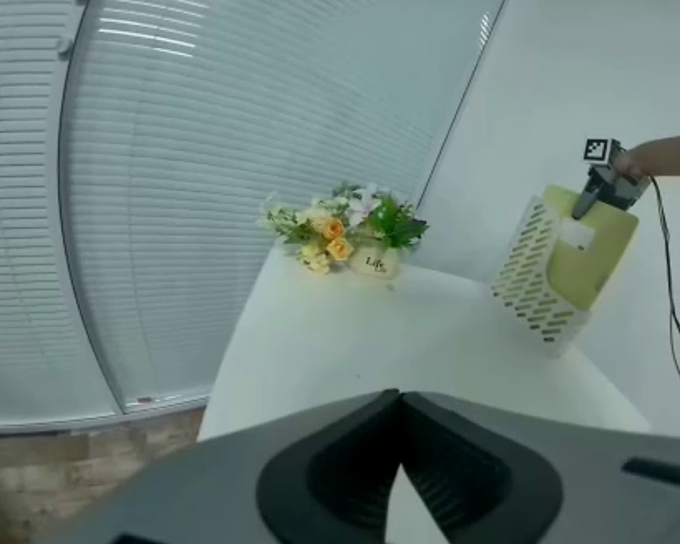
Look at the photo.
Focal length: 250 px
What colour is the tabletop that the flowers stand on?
White

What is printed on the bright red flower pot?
The pot is whitish, not red; it says "Life".

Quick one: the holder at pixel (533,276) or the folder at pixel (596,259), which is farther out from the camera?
The holder.

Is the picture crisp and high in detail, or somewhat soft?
Somewhat soft

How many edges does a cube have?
12

